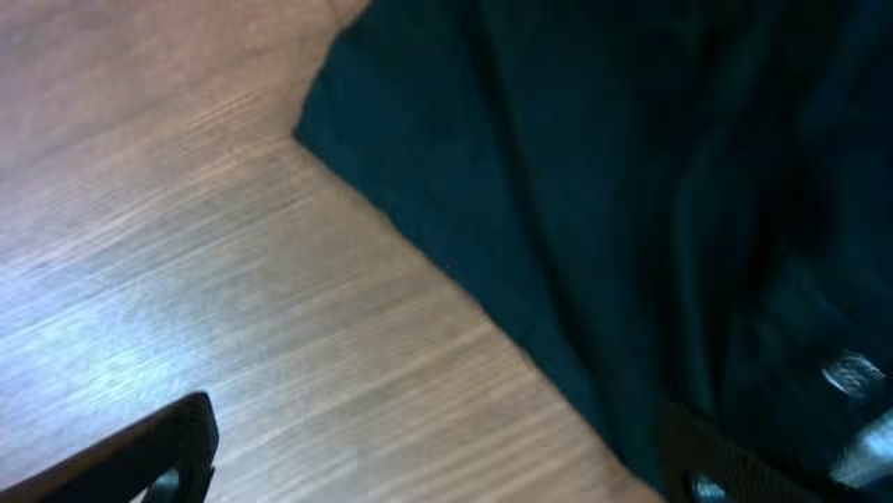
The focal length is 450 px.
How far are the pincers' tips from the dark fabric near (x=618, y=152)? A rough figure will do. -> around 18 cm
